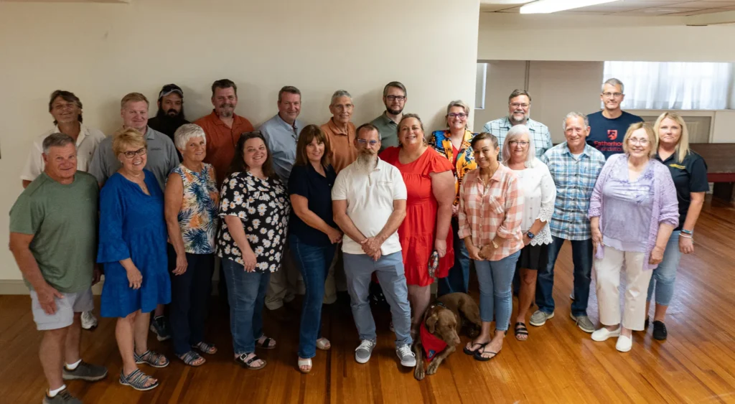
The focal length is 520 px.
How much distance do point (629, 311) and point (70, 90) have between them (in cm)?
473

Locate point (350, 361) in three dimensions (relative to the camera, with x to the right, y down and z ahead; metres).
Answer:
(-0.12, 1.11, 3.64)

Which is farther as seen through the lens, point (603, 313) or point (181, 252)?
point (603, 313)

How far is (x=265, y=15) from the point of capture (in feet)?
14.2

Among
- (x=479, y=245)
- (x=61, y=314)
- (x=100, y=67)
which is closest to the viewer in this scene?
(x=61, y=314)

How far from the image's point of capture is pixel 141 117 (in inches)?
144

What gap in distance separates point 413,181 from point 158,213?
1624 mm

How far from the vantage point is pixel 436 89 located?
4484mm

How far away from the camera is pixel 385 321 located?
4.24 meters

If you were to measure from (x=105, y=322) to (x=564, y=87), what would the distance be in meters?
7.59

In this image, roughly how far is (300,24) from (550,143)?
2308 millimetres

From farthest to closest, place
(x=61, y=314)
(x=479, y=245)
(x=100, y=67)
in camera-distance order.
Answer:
1. (x=100, y=67)
2. (x=479, y=245)
3. (x=61, y=314)

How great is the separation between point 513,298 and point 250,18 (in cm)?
332

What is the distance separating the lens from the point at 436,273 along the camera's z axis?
12.0ft

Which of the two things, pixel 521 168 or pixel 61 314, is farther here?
pixel 521 168

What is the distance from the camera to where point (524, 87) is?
8.70 m

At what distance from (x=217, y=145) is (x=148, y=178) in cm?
91

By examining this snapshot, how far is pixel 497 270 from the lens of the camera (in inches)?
140

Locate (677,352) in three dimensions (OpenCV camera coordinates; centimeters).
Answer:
(224, 109, 375)

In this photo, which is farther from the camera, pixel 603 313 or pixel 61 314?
pixel 603 313

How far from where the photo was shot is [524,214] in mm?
3650

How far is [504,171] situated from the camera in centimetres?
341

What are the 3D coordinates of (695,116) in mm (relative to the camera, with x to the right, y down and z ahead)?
(5772, -1505, 9180)
